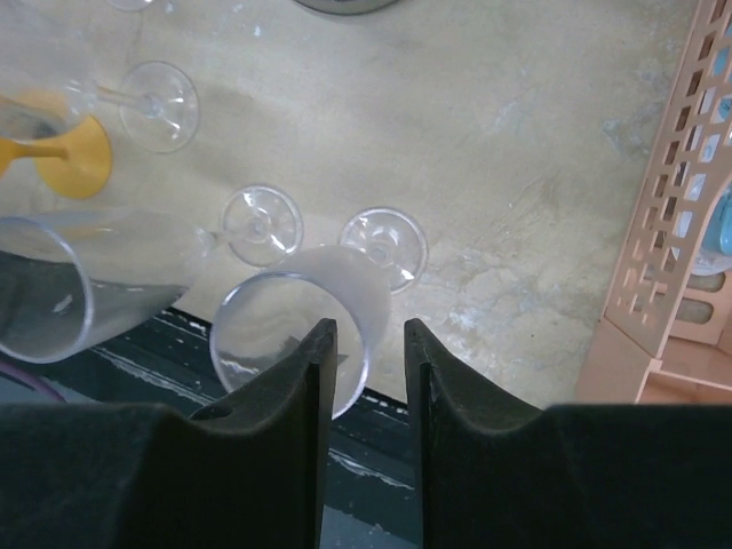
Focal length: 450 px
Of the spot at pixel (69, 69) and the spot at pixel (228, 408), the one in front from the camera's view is the spot at pixel (228, 408).
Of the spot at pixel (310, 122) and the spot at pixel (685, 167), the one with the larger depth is the spot at pixel (310, 122).
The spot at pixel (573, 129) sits 30.7 cm from the camera.
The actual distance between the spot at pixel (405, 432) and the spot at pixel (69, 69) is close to 34.6 cm.
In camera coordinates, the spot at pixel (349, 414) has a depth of 37.6 cm.
